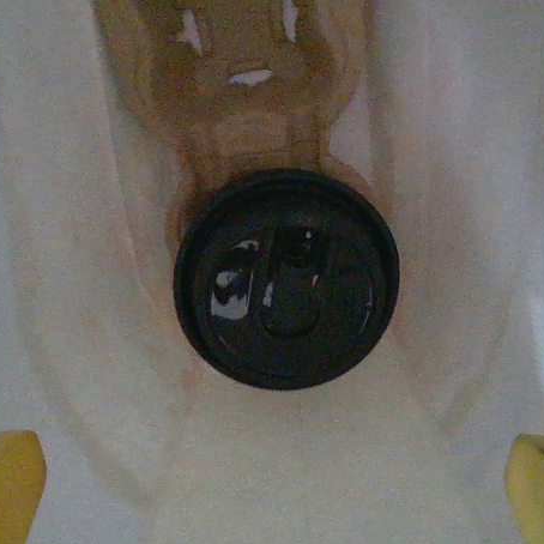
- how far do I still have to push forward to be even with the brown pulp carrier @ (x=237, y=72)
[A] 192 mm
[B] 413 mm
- [A]
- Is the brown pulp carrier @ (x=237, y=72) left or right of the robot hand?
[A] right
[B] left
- [B]
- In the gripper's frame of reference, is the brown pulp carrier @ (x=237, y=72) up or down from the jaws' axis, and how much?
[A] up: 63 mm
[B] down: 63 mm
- [A]
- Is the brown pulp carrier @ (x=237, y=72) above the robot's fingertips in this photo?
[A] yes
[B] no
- [A]
